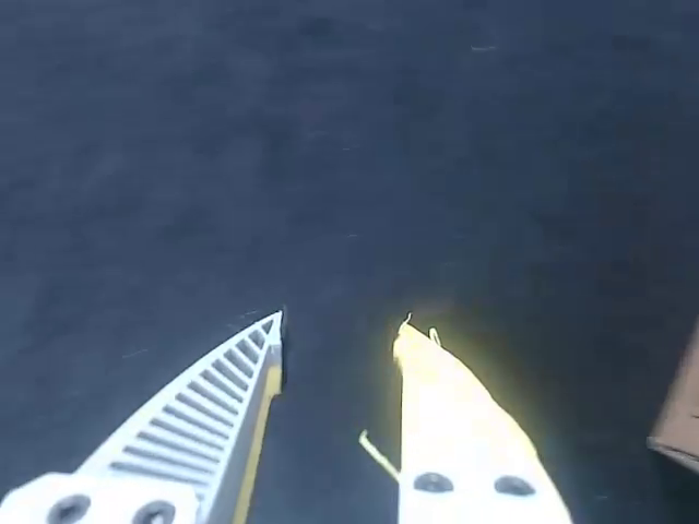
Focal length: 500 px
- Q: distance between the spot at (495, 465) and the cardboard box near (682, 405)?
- 6.2 inches
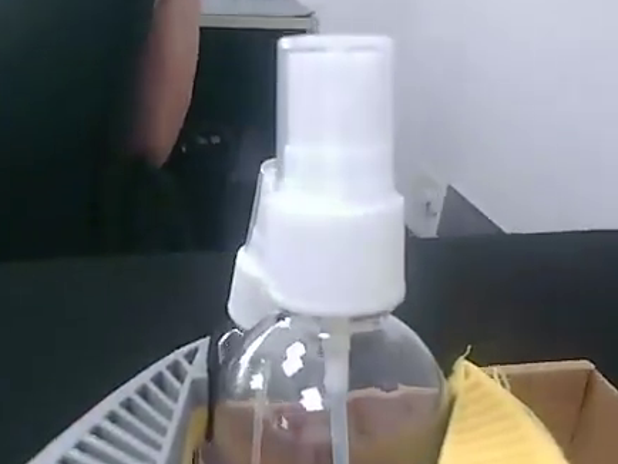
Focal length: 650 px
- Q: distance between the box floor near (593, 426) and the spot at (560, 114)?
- 32.5 inches
